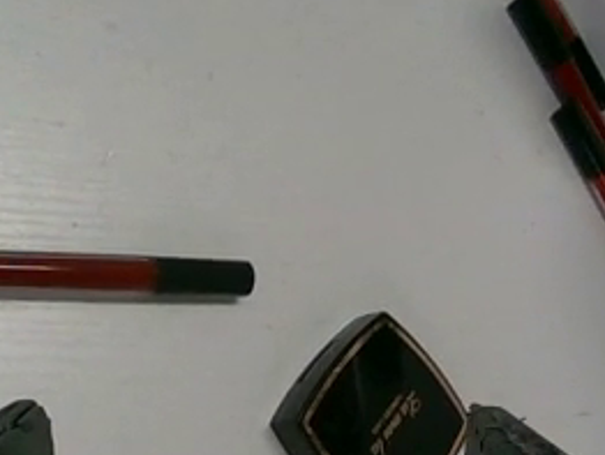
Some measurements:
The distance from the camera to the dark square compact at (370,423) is 33.0 cm.
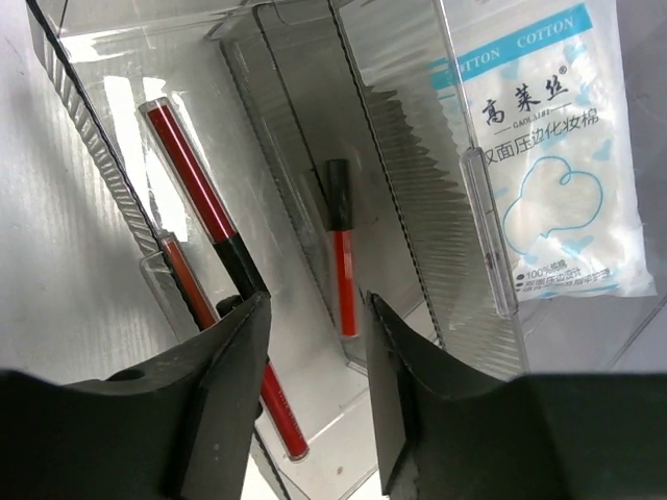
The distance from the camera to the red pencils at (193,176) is 18.1 cm.
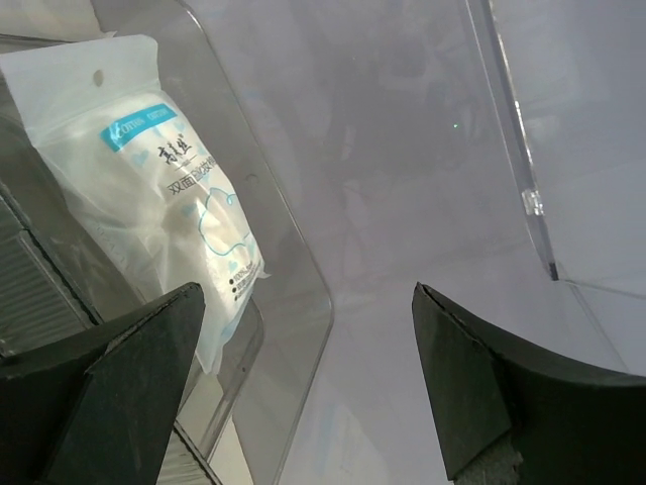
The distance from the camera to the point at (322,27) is 22.6 cm.
